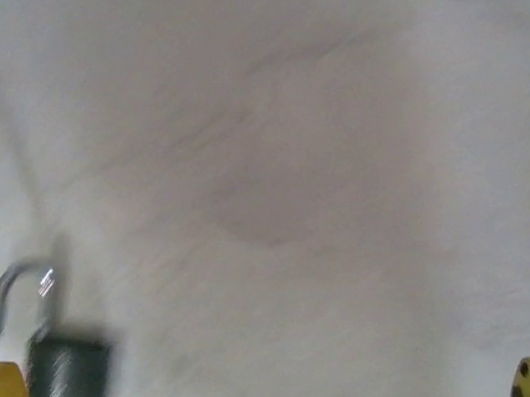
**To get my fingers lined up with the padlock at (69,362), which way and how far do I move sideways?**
Approximately 0.079 metres to the left.

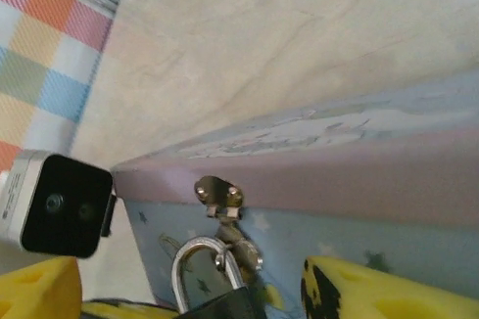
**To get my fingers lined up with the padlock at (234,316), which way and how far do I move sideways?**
Approximately 0.014 metres to the right.

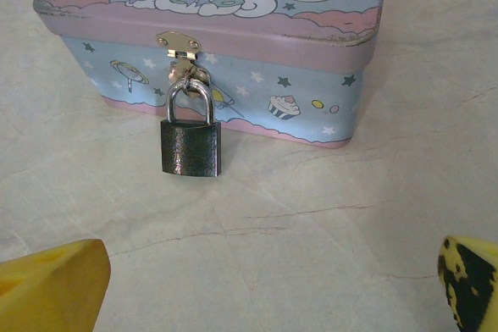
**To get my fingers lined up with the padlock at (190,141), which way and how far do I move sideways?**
Approximately 0.040 metres to the left.

